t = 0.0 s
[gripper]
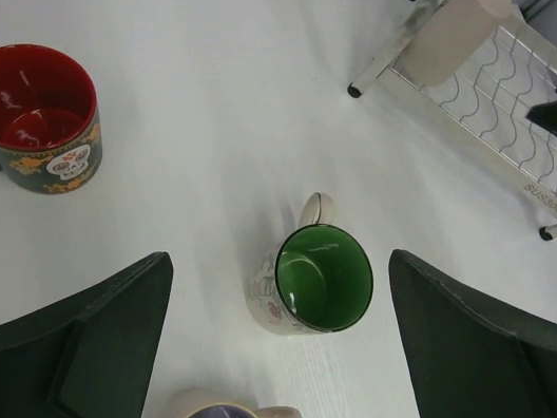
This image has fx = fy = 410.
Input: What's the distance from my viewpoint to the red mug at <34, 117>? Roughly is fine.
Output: 0.44 m
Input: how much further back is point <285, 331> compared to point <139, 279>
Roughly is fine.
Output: 0.31 m
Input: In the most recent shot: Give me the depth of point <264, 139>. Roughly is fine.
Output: 0.54 m
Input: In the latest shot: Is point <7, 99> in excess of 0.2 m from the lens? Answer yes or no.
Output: yes
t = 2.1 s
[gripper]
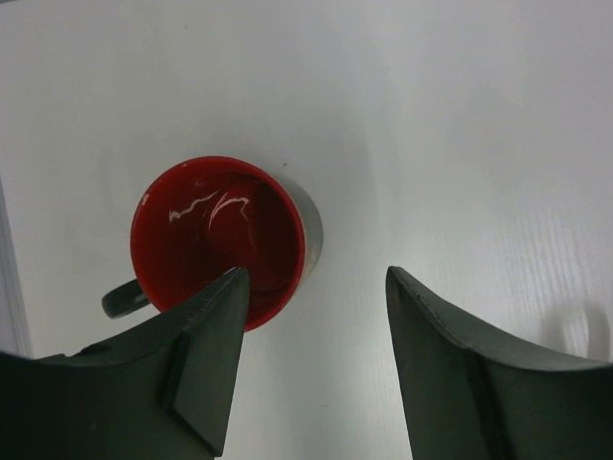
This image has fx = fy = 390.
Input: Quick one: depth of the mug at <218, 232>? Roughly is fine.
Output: 0.32 m
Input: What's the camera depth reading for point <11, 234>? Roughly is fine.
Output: 0.37 m
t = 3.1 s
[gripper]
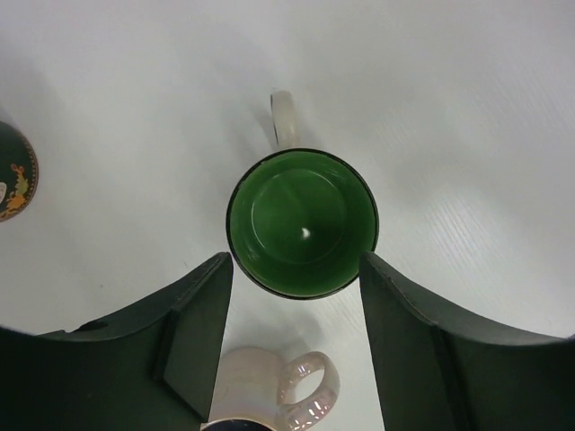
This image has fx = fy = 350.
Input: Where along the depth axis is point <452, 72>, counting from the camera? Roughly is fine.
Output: 0.33 m
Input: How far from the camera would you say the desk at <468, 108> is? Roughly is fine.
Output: 0.34 m
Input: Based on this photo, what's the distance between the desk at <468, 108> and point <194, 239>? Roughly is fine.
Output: 0.29 m
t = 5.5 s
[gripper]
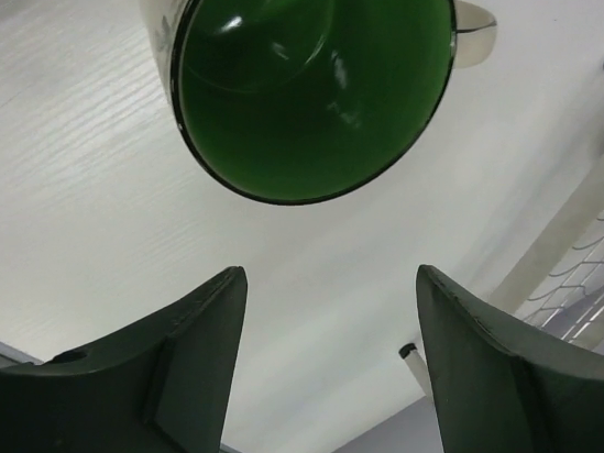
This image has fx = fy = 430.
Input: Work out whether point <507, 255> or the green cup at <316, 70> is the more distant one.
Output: point <507, 255>
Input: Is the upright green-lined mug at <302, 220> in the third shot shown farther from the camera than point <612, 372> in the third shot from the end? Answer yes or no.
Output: yes
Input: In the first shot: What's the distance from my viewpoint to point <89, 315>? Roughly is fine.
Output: 0.09 m
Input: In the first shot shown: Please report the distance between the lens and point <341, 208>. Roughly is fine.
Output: 0.54 m
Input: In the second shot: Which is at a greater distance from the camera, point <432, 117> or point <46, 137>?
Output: point <46, 137>
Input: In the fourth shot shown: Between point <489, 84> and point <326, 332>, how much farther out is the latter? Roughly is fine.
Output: 0.13 m
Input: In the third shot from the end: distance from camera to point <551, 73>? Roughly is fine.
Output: 0.29 m
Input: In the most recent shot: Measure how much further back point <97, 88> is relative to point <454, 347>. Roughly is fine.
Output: 0.12 m
